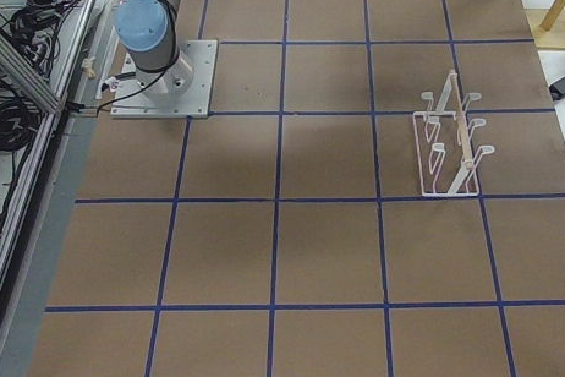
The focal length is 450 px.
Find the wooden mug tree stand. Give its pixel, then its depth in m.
(554, 31), 1.394 m
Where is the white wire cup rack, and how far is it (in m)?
(448, 158), 1.110 m
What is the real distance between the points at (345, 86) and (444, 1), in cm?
44.0
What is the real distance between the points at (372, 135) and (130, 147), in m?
0.609
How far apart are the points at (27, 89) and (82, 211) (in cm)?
109.7
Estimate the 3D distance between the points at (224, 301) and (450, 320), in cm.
47.2
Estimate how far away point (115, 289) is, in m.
0.962
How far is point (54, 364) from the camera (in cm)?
89.1
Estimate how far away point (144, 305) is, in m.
0.948
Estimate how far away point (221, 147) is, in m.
1.131
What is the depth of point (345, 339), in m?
0.912
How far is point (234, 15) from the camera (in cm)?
134.6
